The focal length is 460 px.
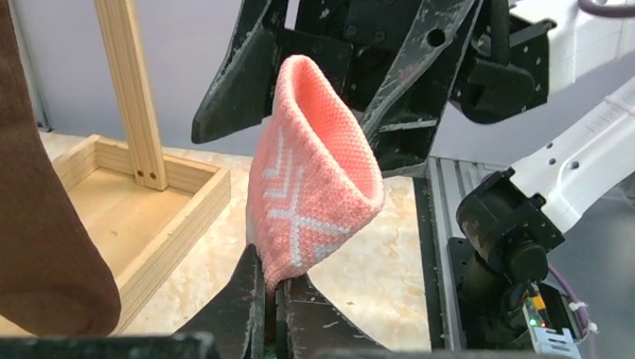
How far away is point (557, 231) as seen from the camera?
43.4 centimetres

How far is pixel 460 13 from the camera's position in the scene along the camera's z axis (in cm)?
19.9

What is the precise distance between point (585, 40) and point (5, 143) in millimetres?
362

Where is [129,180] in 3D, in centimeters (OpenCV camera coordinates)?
(-28.1, 0.1, 66.0)

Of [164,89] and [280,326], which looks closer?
[280,326]

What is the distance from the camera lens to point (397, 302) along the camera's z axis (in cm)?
52.4

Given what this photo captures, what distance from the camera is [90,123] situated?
0.84 m

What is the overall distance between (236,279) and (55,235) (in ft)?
0.56

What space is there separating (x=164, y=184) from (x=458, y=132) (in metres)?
0.47

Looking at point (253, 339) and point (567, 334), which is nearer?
point (253, 339)

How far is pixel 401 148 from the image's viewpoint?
0.23 meters

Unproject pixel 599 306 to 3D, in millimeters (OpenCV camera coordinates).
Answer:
(321, 146, 548)

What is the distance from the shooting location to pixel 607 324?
524 millimetres

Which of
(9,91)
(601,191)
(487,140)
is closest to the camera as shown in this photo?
(9,91)

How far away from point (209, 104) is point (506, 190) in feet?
1.12

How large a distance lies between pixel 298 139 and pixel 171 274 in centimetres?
45.8

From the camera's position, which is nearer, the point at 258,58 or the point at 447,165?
the point at 258,58

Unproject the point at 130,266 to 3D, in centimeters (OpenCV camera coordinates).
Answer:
(-19.4, 9.0, 45.6)

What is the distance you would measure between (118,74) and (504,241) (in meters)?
0.48

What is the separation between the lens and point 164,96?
2.606 ft

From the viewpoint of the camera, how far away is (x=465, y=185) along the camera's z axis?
2.418ft

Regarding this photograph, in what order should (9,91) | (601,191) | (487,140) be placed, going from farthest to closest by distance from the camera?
(487,140)
(601,191)
(9,91)

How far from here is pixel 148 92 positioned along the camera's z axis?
1.876ft
